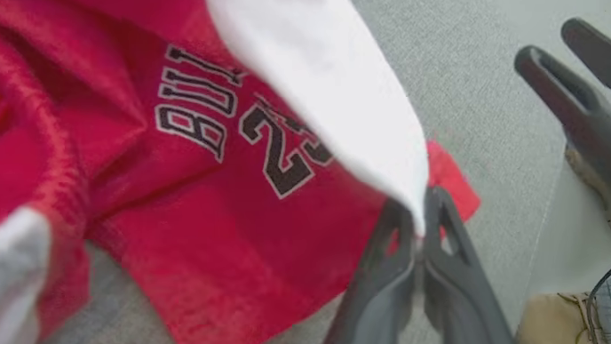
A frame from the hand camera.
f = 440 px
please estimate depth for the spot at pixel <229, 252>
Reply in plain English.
Seen from the camera, the spot at pixel <229, 252> lies at a depth of 144 millimetres.
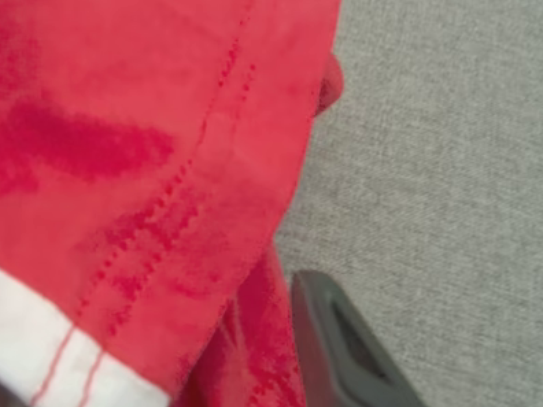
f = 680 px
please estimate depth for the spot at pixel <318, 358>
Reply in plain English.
Seen from the camera, the spot at pixel <318, 358> lies at a depth of 90 millimetres.
